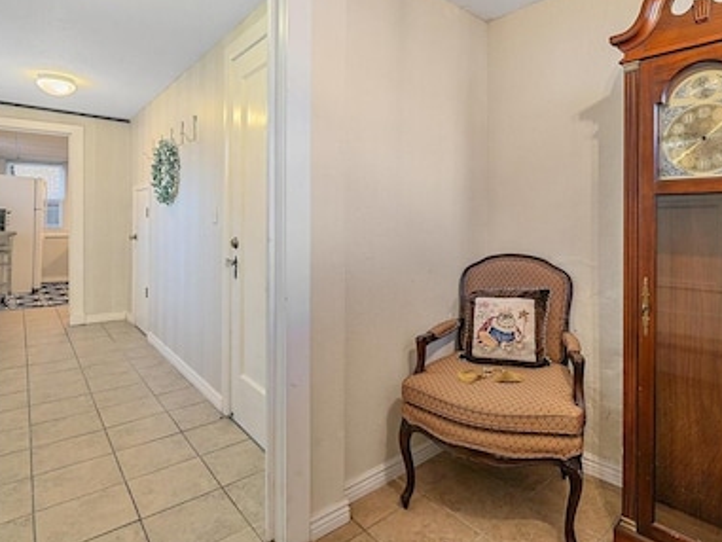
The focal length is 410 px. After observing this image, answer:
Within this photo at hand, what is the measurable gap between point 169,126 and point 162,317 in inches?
69.4

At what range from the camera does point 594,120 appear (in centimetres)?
180

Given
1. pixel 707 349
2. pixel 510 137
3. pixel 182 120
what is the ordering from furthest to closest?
pixel 182 120, pixel 510 137, pixel 707 349

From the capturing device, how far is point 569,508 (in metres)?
1.49

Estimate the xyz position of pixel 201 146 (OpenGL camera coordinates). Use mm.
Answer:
(-1161, 968, -3188)

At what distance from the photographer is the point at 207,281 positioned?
3.13m

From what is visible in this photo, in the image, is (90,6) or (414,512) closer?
(414,512)

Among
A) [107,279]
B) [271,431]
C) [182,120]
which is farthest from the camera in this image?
[107,279]

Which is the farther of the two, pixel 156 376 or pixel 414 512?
pixel 156 376

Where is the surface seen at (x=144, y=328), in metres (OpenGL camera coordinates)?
(-2.20, -0.55, -4.72)

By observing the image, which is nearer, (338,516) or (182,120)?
(338,516)

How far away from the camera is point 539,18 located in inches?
77.2

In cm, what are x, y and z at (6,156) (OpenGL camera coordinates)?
(-661, 228, -855)

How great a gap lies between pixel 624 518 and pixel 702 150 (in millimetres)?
1339

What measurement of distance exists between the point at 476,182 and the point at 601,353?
1117 millimetres

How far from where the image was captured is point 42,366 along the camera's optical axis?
3.83 m

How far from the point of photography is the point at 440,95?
6.79 ft

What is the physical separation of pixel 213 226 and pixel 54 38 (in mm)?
1663

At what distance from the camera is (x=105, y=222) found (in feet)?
17.4

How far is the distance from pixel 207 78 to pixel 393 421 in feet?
8.85

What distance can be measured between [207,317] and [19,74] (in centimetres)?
280

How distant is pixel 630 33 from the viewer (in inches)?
49.3

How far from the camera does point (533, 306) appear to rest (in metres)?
1.93
